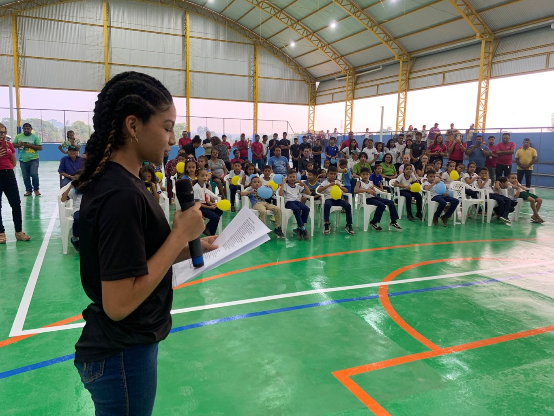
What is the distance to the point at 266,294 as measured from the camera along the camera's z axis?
3830 mm

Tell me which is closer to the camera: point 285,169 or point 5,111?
point 285,169

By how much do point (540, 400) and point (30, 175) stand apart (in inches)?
413

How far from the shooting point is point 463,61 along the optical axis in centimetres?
1856

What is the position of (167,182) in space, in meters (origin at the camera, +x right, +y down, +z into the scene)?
(-2.58, -0.61, 8.75)

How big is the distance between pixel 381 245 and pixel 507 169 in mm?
6435

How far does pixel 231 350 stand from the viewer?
2746 mm

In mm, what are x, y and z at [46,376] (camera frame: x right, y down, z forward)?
(-1497, 1094, 2400)

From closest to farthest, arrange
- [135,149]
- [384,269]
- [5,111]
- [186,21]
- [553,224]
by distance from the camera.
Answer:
[135,149], [384,269], [553,224], [5,111], [186,21]

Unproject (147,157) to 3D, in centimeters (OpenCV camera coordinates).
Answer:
(-36, -14, 104)

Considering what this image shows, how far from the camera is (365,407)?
2.16 meters

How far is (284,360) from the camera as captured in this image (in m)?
2.64

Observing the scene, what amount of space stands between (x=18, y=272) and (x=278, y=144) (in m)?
9.95

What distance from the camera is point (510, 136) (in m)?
14.6

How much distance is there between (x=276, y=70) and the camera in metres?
26.5

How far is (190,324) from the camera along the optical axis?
3.12 m

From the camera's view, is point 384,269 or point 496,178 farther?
point 496,178

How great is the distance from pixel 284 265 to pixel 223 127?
19.4m

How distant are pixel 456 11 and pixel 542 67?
14.3ft

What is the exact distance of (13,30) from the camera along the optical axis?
65.1ft

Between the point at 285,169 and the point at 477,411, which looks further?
the point at 285,169

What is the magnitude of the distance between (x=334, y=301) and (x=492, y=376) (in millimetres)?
1492

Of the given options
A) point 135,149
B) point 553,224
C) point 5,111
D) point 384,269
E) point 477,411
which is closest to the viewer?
point 135,149
